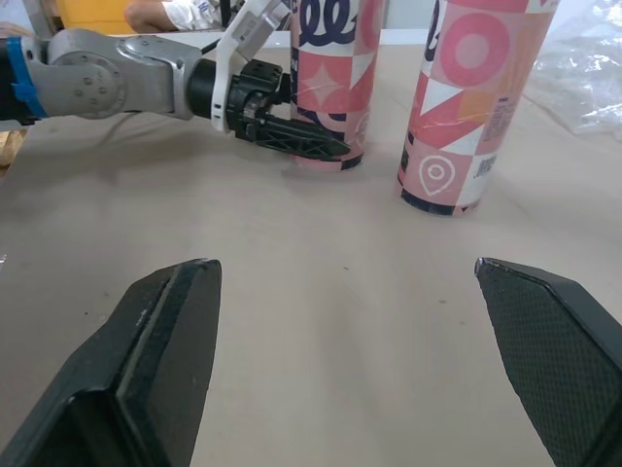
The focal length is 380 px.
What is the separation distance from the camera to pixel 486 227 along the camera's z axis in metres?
0.273

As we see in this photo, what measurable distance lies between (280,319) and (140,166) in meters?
0.196

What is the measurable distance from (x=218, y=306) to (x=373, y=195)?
0.725ft

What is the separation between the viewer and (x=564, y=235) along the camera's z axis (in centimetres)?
27.1

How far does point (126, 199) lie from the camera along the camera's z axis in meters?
0.279

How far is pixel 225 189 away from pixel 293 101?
0.087 meters

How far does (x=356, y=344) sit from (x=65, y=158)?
0.289 meters

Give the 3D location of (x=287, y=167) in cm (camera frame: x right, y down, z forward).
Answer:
(-2.2, -5.7, 32.4)

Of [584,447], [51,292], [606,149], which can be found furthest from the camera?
[606,149]

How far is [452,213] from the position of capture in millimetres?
280

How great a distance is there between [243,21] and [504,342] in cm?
27.3

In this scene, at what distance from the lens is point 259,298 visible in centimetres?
21.4

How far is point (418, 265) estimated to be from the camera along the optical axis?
0.241 m

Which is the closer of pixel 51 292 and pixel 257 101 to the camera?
pixel 51 292

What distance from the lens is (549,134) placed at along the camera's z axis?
399 millimetres

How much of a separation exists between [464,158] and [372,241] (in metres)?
0.081

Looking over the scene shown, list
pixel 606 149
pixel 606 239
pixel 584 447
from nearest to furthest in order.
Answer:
pixel 584 447 → pixel 606 239 → pixel 606 149

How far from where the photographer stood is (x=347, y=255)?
244 millimetres

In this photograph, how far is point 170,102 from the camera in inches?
12.53

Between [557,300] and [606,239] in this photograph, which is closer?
[557,300]

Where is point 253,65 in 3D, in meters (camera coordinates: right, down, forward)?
(-0.049, -0.139, 0.311)

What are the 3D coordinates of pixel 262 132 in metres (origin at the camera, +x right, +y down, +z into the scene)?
(-0.040, -0.081, 0.303)
